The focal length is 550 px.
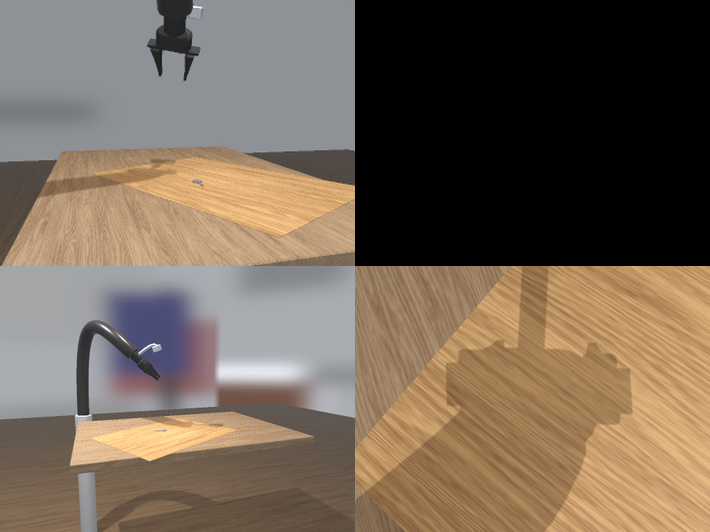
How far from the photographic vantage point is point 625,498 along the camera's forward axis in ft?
1.126

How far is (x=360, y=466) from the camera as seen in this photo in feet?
1.328

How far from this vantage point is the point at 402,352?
42.4cm

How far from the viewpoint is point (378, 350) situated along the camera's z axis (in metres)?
0.431

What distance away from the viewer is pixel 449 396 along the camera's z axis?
0.401 metres

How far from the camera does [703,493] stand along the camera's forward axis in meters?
0.330

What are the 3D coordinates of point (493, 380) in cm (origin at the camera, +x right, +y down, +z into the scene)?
(-2.7, -1.3, 39.5)

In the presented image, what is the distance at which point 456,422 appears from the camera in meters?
0.393

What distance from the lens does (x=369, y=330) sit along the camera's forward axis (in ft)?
1.440

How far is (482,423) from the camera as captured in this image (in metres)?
0.387
